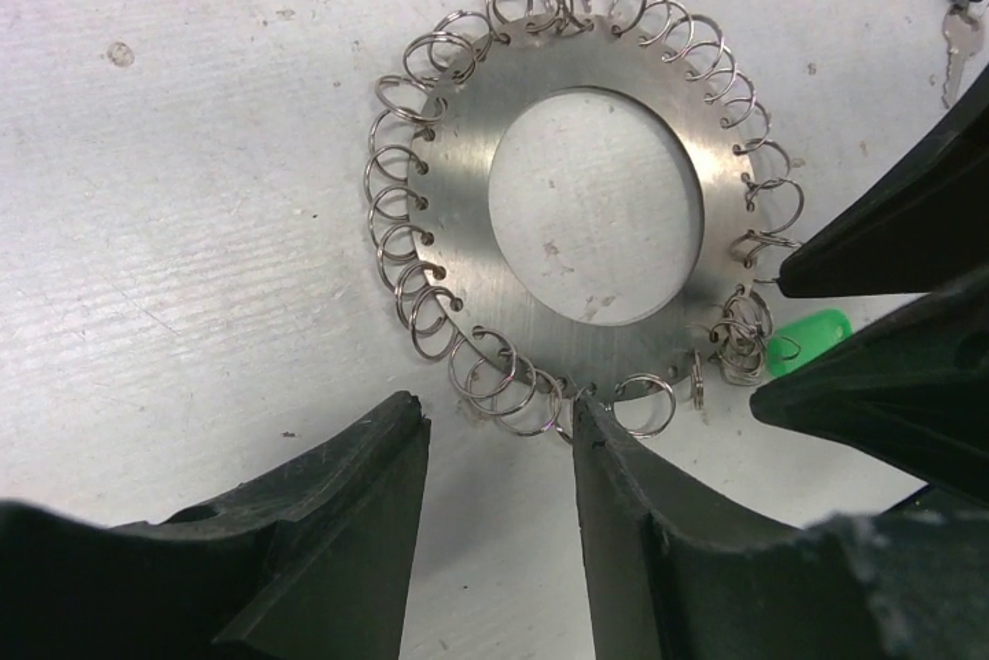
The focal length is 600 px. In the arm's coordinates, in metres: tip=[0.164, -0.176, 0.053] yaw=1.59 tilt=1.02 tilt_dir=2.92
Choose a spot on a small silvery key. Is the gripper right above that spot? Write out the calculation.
Small silvery key: at (955, 33)
Going straight down, the gripper lands at: (448, 401)
Offset right in the image ≈ 0.253 m
Offset up in the image ≈ 0.182 m
Image right, in the arm's axes = (cos(yaw), sin(yaw)) = (cos(1.59), sin(1.59)) = (-0.019, 1.000)
Image up, in the arm's axes = (-sin(yaw), cos(yaw)) = (-1.000, -0.019)
Move = offset right · image right + offset up · image up = 0.253 · (-0.019, 1.000) + 0.182 · (-1.000, -0.019) = (-0.187, 0.250) m
Target = tip + move = (0.164, -0.176) + (-0.187, 0.250) = (-0.023, 0.074) m
Distance to move = √((-0.187)² + 0.250²) = 0.312 m
Lined up (within 0.02 m)? 0.312 ≥ 0.02, so no
